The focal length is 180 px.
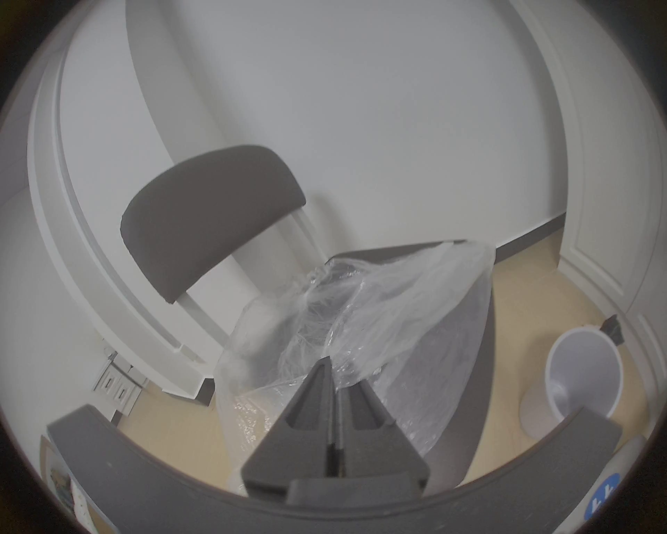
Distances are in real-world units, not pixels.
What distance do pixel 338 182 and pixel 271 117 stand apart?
0.298 metres

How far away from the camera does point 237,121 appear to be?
1.420 ft

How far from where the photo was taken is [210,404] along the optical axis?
2.408ft

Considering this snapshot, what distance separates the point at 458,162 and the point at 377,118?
31.0 cm

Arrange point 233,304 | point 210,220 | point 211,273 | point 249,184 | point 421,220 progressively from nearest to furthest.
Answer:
point 210,220 < point 249,184 < point 211,273 < point 233,304 < point 421,220

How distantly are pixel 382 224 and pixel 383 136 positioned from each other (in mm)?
293

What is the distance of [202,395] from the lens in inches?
28.49

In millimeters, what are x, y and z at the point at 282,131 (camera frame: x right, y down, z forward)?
(-155, -417, 460)

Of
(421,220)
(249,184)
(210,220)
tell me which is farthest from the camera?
(421,220)

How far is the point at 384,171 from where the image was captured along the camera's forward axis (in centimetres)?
52.1

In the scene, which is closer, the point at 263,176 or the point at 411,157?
the point at 263,176

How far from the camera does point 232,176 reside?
309 millimetres

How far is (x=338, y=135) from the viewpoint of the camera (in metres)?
0.468

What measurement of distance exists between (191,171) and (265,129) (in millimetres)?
325

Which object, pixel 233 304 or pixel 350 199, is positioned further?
pixel 350 199

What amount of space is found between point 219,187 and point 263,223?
11.6cm

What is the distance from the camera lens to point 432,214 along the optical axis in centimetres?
58.9

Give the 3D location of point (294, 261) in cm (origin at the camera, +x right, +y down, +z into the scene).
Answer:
(-13.9, -2.2, 64.6)

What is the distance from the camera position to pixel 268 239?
54.0cm

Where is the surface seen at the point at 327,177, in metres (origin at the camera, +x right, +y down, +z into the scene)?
(-0.017, -0.289, 0.538)

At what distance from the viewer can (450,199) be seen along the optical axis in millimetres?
553

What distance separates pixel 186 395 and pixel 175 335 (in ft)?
1.429
